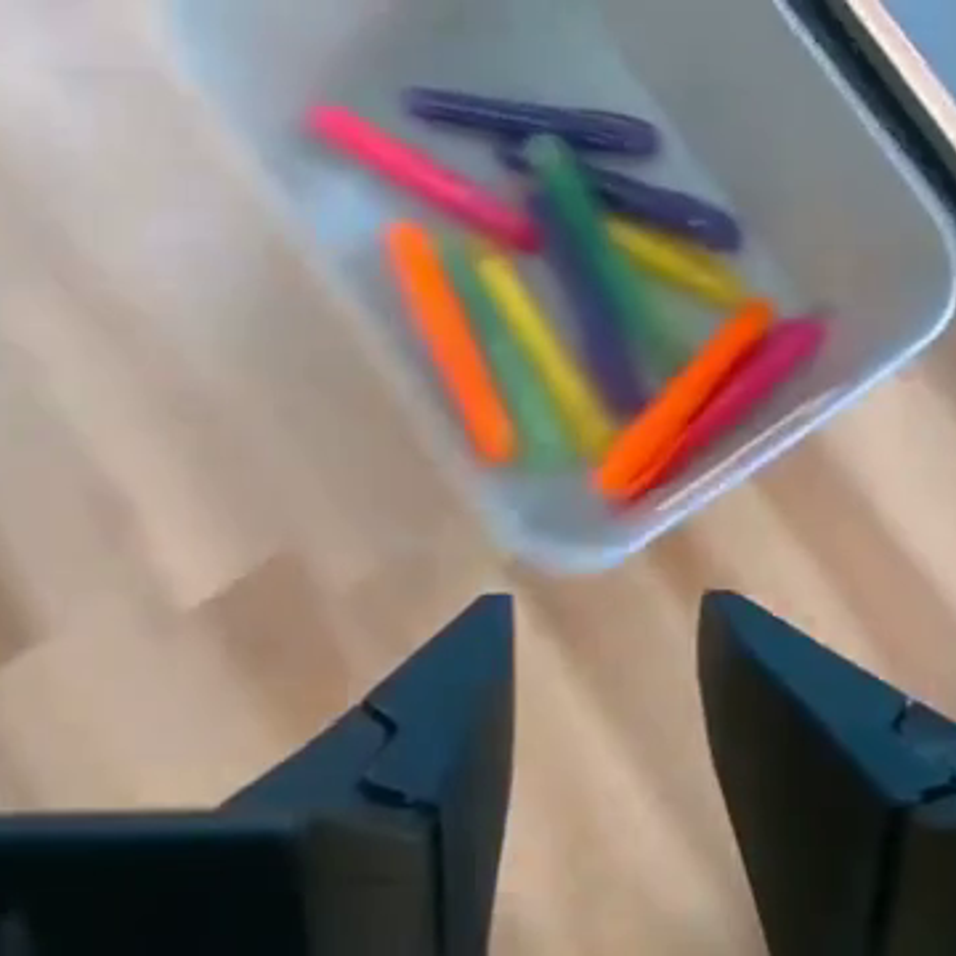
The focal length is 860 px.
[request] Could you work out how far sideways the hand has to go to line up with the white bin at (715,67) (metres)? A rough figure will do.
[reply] 0.04 metres to the right
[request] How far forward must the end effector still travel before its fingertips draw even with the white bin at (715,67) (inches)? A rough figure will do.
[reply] about 7 inches
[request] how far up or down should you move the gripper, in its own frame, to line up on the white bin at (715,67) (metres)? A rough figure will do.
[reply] 0.08 metres up
